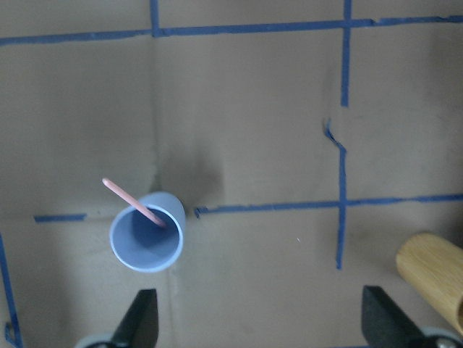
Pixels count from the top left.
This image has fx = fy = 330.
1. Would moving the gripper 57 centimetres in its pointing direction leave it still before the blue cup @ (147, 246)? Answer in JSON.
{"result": false}
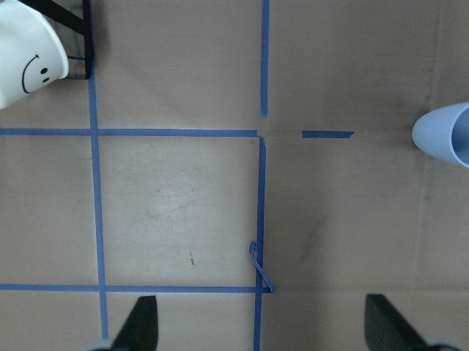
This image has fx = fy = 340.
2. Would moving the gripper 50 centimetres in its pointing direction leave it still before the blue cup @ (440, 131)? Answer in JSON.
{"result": false}
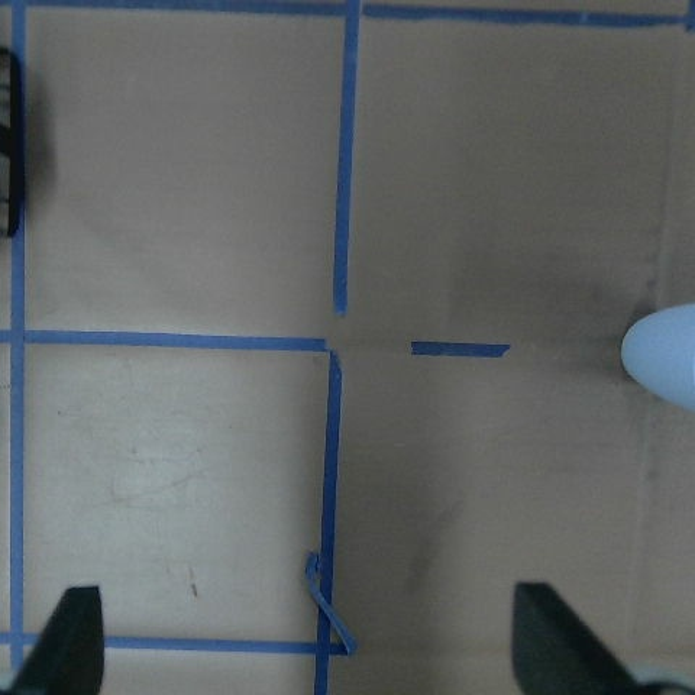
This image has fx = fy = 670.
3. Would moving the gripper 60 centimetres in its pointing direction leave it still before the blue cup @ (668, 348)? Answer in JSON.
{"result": false}
